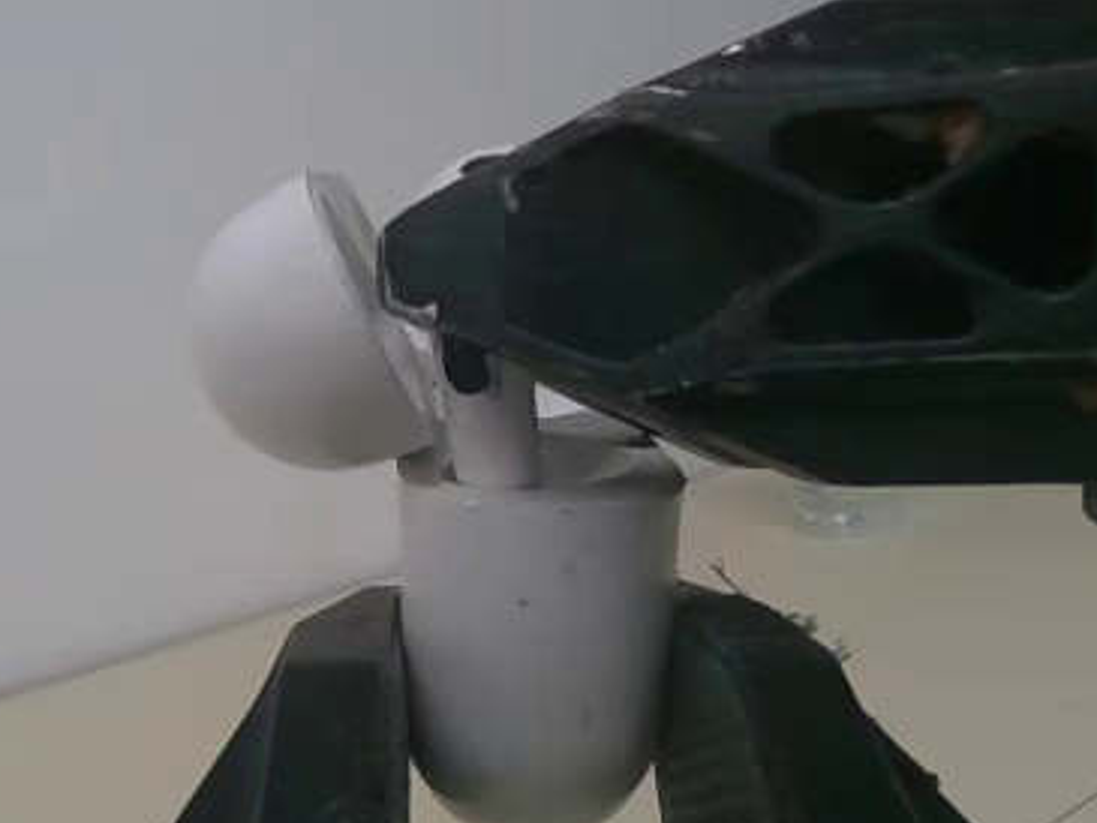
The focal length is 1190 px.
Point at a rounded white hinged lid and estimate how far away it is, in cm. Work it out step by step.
Pixel: (293, 319)
Edge pixels: (249, 205), (347, 467)
Apparent size = sqrt((347 - 249)**2 + (467 - 205)**2) = 280 px
True size ~ 1.9 cm
Distance = focal length * true size / apparent size = 1190 * 1.9 / 280 = 8.1 cm
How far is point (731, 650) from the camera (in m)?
0.08
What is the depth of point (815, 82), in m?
0.06
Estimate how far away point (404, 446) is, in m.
0.08
